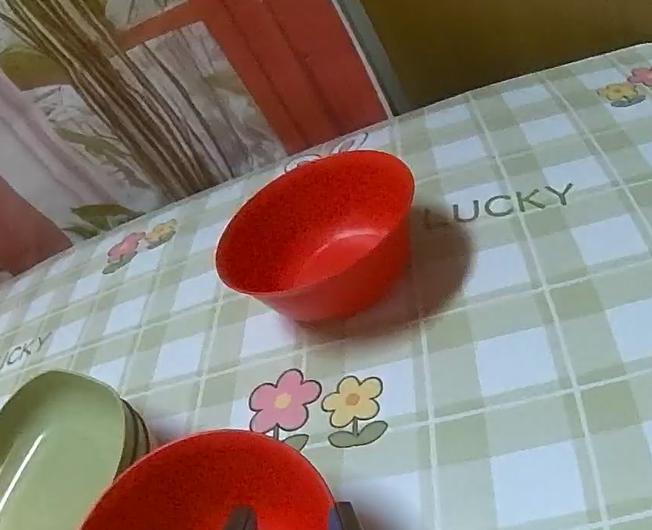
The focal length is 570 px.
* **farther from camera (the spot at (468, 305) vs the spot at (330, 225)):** The spot at (330, 225)
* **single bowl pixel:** (316, 237)
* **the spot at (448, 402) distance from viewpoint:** 0.254 metres
